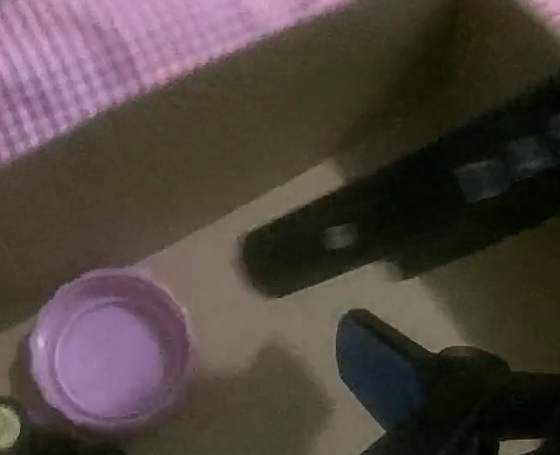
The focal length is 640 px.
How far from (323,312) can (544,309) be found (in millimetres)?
111

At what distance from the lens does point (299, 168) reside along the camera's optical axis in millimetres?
319

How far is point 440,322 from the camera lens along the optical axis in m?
0.29

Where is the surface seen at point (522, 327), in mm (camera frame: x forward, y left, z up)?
(291, -118, -49)

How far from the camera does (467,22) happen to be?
29.0cm

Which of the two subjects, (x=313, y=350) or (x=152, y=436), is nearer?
(x=152, y=436)

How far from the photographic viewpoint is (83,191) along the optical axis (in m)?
0.24

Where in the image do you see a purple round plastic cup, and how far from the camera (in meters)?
(112,364), 0.264 meters

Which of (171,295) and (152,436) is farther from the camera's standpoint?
(171,295)

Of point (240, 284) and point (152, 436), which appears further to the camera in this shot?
point (240, 284)

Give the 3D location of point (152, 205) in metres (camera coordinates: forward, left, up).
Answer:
(0.271, 0.055, 0.009)

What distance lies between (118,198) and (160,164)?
2.2 centimetres

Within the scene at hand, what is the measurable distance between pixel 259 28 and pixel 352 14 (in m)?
0.13

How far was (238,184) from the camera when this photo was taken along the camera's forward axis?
297 mm

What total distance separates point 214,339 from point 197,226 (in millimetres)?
57

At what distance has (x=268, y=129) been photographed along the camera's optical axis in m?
0.28

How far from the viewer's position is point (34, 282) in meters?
0.26

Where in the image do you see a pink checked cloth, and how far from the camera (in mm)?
(74,31), 336 mm

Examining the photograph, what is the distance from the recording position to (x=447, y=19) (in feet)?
0.96

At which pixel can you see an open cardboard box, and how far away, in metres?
(159, 134), 0.237 metres
